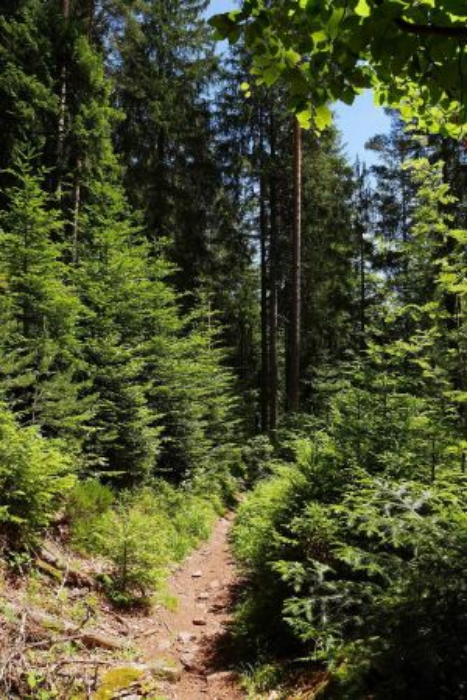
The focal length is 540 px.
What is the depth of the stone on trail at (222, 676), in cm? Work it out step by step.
Edge pixels: (206, 678), (235, 675)
Actual size ≈ 29.3 cm
Size in pixels = √((235 - 206)² + (678 - 675)²) = 29 px
Distance = focal length × actual size / size in pixels = 540 × 29.3 / 29 = 545.6 cm
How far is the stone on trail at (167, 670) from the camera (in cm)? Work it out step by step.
Edge pixels: (149, 664), (181, 676)
Actual size ≈ 32.5 cm
Size in pixels = √((181 - 149)² + (676 - 664)²) = 34 px
Distance = focal length × actual size / size in pixels = 540 × 32.5 / 34 = 516.2 cm
